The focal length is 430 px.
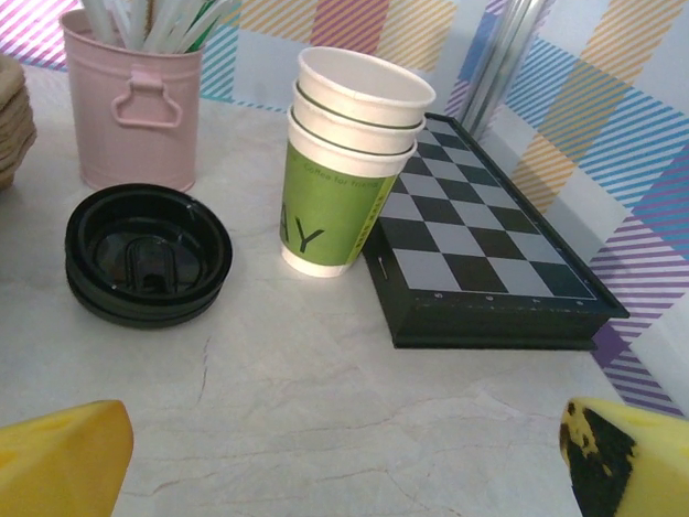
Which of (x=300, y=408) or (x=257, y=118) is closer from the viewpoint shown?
(x=300, y=408)

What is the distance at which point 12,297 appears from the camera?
0.25 meters

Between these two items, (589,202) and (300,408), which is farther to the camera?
(589,202)

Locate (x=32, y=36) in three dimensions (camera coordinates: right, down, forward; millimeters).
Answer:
(-359, -255, 490)

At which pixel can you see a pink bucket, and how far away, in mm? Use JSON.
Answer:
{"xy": [136, 97], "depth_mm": 291}

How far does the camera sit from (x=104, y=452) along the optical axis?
0.275ft

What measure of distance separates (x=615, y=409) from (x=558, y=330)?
27.0cm

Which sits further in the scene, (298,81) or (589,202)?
(589,202)

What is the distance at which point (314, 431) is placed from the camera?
0.23 metres

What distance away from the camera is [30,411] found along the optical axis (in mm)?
201

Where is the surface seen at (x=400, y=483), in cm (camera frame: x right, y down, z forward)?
(2.9, 11.7, 22.5)

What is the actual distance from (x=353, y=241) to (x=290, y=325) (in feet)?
0.24

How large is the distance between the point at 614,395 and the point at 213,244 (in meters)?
0.30

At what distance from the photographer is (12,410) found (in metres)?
0.20

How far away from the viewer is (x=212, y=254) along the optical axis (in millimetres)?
274

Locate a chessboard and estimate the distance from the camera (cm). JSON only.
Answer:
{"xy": [487, 269], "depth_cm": 32.6}

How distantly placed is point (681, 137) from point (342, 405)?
1.189 feet

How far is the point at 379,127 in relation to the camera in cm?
24.7

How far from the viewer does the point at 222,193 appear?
1.254ft
